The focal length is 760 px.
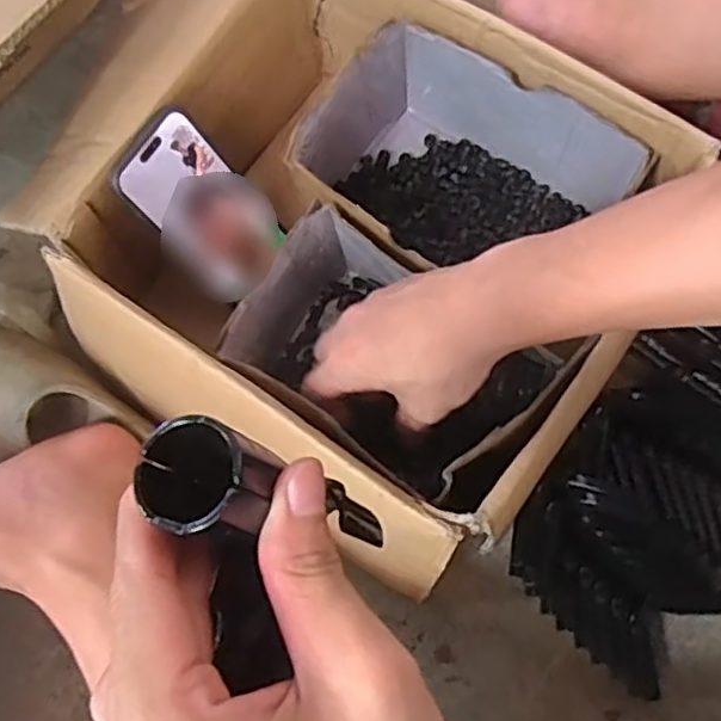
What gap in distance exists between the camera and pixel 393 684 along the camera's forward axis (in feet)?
0.608

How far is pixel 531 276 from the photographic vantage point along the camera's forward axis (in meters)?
0.366

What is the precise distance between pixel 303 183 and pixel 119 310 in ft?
0.498

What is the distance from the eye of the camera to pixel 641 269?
0.333m

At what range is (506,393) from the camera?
507 mm

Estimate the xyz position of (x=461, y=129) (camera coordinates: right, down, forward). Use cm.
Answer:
(8.1, -18.5, 60.6)

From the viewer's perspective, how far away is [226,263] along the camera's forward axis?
549 mm

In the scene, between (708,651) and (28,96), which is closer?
(708,651)

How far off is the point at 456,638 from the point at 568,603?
0.261 ft

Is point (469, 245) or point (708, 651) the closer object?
point (708, 651)

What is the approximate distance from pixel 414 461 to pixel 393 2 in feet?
1.066

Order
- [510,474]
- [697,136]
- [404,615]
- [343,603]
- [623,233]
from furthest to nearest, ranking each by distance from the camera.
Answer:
[404,615], [697,136], [510,474], [623,233], [343,603]

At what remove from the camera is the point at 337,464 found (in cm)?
40.9

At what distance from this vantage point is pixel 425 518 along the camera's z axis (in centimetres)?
39.5

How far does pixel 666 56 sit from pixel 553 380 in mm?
255

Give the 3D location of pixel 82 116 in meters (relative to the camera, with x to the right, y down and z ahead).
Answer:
(-0.201, -0.176, 0.548)

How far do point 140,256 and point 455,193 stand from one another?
0.245 metres

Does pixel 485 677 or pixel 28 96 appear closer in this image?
pixel 485 677

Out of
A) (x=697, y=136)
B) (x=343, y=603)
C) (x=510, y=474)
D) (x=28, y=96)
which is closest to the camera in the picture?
(x=343, y=603)

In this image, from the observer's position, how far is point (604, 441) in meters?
0.508

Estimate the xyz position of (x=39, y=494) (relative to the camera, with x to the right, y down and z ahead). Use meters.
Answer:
(-0.187, 0.078, 0.441)

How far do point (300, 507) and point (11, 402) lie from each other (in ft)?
1.140

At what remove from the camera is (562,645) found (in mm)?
496
